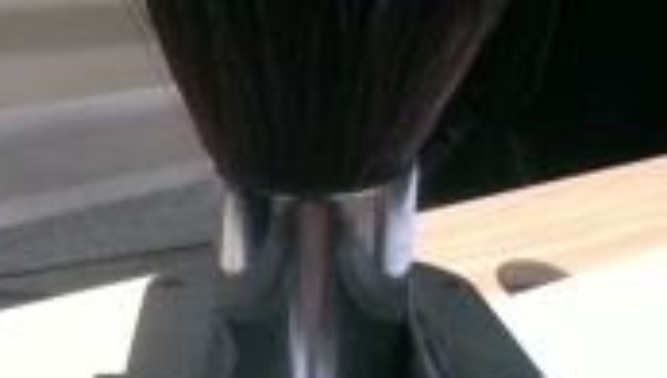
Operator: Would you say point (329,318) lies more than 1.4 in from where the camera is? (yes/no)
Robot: yes
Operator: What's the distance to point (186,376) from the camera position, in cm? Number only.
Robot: 7.7
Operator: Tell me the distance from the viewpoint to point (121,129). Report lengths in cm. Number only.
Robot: 166.0
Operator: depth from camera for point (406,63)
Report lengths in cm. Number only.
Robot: 7.5
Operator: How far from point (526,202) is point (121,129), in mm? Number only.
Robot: 1242
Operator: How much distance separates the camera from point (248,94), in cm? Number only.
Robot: 7.5
